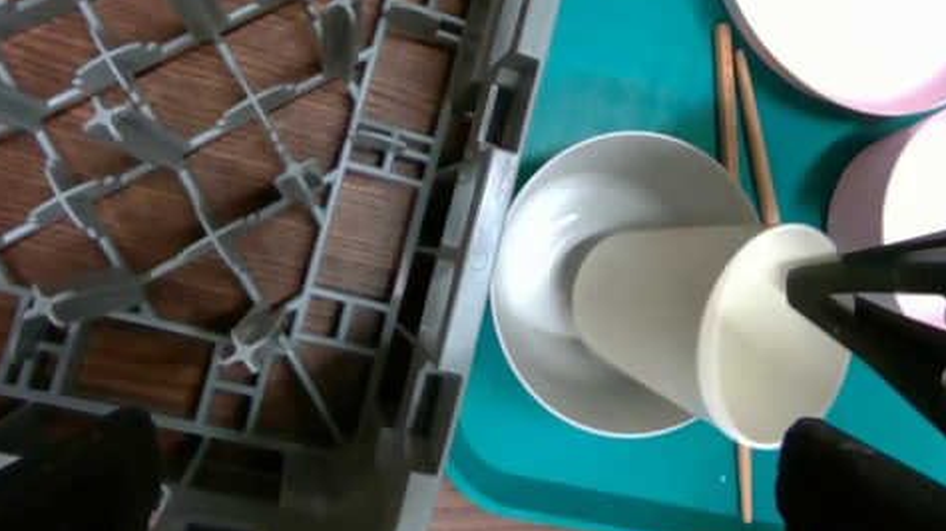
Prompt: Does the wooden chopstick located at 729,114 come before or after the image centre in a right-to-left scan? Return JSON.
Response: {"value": "before"}

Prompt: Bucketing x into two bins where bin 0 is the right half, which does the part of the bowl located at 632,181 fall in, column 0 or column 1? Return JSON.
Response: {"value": "column 0"}

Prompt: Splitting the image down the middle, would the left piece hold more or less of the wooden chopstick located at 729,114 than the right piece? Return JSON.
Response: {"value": "less"}

